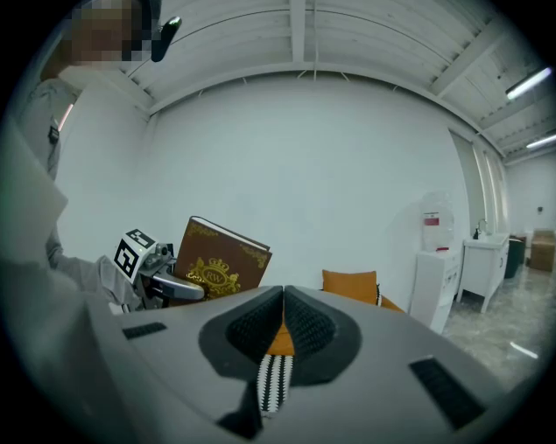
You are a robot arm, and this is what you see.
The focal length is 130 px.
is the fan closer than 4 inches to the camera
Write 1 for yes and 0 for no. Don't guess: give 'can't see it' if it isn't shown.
can't see it
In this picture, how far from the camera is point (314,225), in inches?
36.0 inches.
